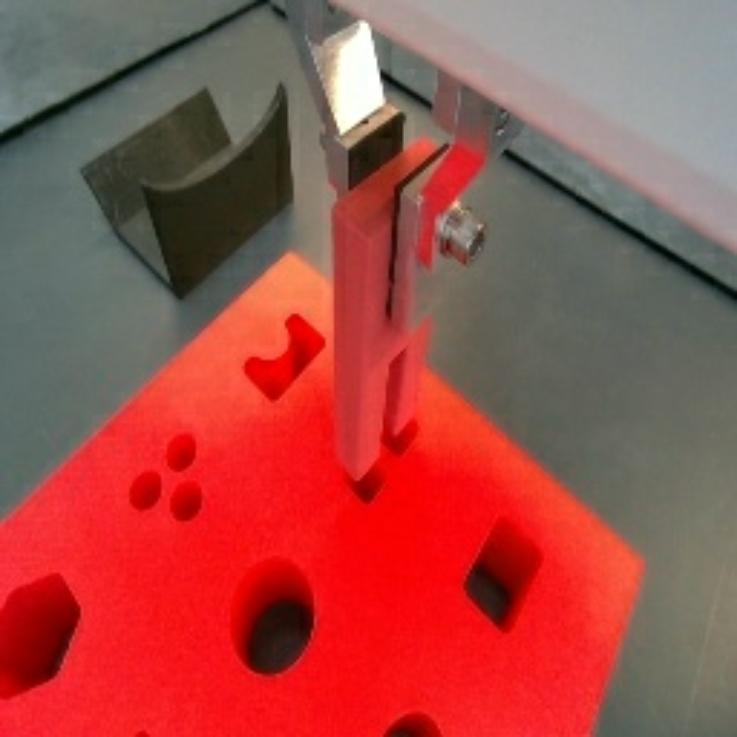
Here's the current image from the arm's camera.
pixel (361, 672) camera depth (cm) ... 18
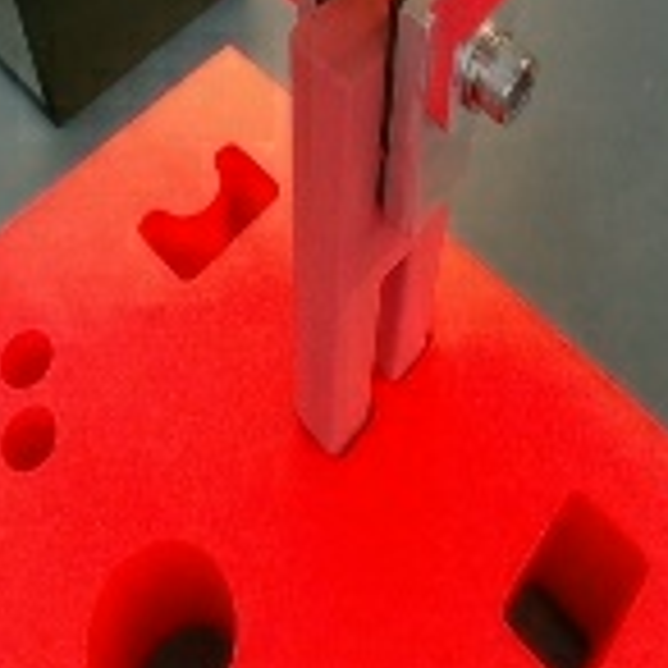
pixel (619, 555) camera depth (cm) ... 19
